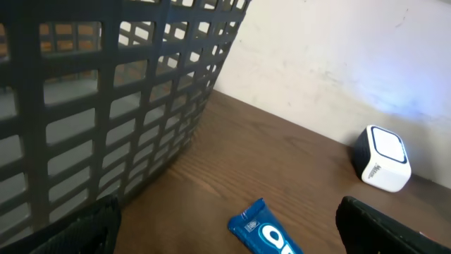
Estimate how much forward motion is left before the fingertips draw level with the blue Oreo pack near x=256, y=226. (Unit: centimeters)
about 12.2 cm
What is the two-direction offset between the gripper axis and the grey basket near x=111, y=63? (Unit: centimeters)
5.8 cm to the left, 5.1 cm up
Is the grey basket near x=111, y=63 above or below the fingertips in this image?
above
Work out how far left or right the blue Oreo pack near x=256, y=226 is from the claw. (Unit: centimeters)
3.5 cm to the right
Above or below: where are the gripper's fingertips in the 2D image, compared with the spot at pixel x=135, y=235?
above
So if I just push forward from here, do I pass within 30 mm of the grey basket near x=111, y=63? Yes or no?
no
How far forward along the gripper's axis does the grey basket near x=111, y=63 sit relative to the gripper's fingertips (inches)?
about 1.9 in
